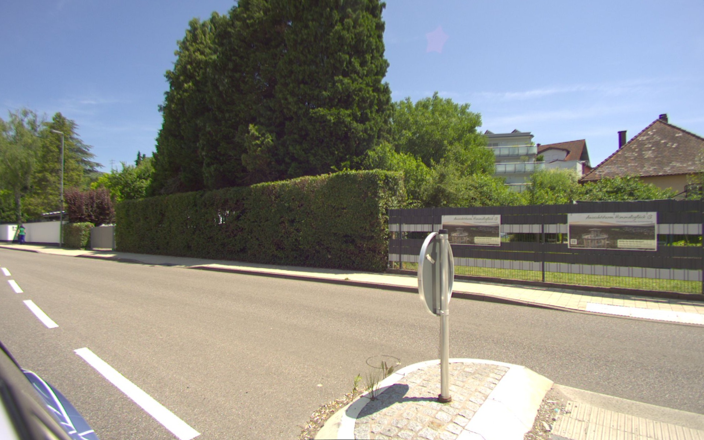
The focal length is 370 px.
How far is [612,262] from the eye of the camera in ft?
23.1

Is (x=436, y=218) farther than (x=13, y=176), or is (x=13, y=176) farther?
(x=13, y=176)

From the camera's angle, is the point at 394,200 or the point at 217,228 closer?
the point at 394,200

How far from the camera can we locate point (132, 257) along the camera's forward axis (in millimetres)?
17013

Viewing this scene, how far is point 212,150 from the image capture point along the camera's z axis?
16398 millimetres

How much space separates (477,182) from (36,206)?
39.1 metres

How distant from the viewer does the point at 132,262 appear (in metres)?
15.3

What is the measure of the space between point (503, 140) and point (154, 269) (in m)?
52.4

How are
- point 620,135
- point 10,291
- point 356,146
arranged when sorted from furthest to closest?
point 620,135
point 356,146
point 10,291

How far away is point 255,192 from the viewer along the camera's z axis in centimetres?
1327

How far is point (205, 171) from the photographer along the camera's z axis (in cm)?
1587

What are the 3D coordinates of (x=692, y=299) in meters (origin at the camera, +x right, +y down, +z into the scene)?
(5.98, 1.35, 6.32)

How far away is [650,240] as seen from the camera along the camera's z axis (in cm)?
672

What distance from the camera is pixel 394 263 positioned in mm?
10121

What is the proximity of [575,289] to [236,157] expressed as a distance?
42.2ft

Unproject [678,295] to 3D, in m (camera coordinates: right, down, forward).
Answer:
(5.85, 1.31, 6.44)

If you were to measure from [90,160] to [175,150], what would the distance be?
1738 inches

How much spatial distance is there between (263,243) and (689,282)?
36.9ft

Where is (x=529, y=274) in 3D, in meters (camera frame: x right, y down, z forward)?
(4.28, 1.27, 8.55)

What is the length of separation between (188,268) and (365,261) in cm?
661

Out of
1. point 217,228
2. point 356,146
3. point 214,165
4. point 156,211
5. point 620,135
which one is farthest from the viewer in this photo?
point 620,135

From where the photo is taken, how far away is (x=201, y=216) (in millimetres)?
15174

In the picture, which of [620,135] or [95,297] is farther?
[620,135]
